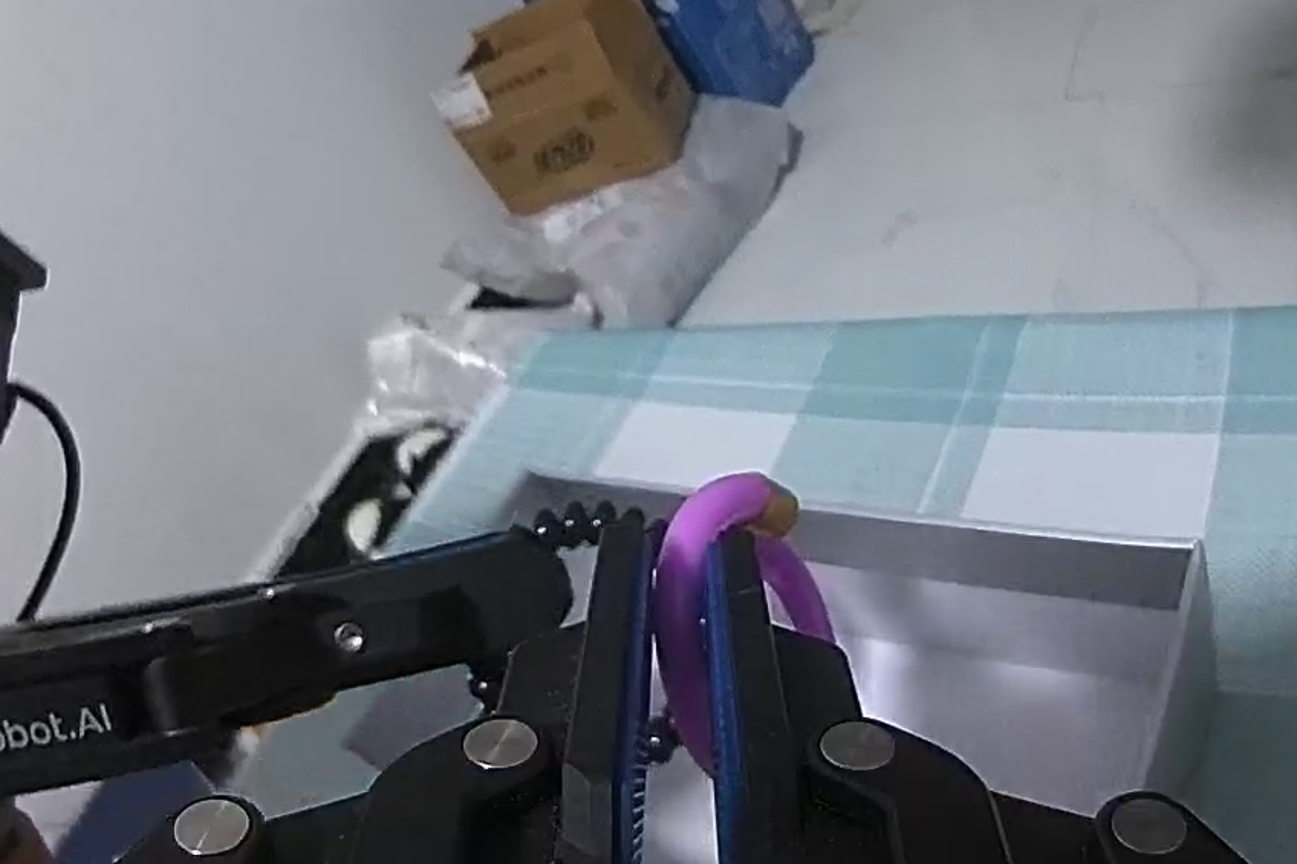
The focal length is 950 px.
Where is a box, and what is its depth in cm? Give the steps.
Location: (566, 101)
Endpoints: (470, 154), (664, 46)
Size in the image = √((664 − 470)² + (154 − 46)²) = 222 px
Real size ≈ 29.0 cm
Depth = focal length × real size / size in the image = 950 × 29.0 / 222 = 124.1 cm
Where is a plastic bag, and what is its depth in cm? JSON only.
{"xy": [643, 246], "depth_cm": 111.8}
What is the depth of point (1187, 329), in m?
0.26
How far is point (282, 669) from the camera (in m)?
0.12
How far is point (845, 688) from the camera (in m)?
0.09
